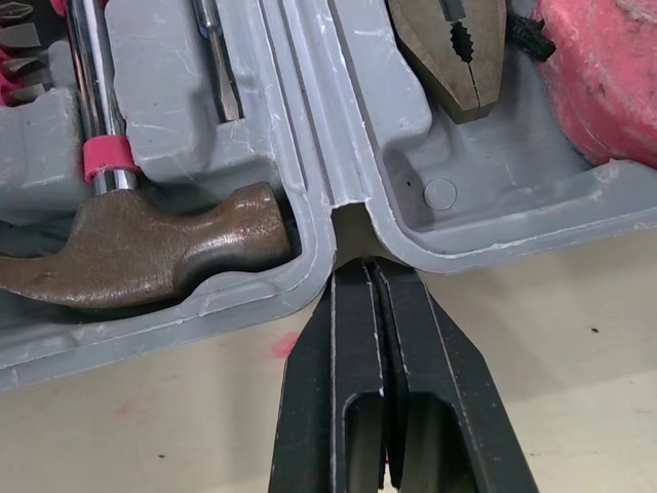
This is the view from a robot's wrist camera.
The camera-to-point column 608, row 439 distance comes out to 9.7 centimeters.
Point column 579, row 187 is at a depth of 9.1 centimeters.
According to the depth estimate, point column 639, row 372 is 9.9 centimeters from the camera.
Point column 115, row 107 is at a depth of 9.6 centimeters.
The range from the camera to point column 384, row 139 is 9.2 centimeters.
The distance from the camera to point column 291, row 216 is 9.2 centimeters.
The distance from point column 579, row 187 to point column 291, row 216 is 6.6 centimeters.
